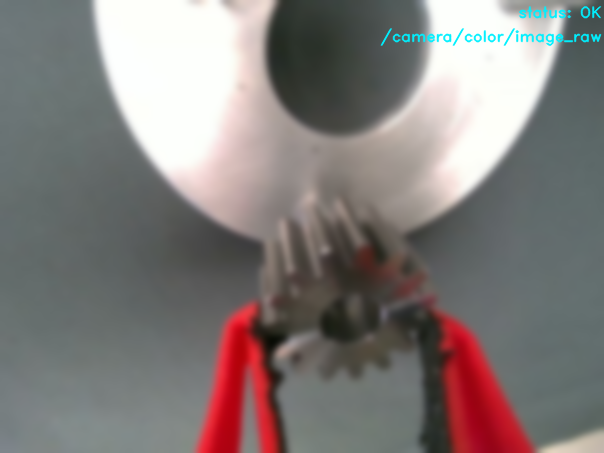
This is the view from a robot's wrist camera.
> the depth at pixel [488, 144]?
~5.0in.
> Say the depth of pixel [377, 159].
~4.8in.
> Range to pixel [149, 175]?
~4.7in.
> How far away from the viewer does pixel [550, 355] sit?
~8.3in.
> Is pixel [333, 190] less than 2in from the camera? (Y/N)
N.
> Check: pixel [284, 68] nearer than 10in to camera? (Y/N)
Y.
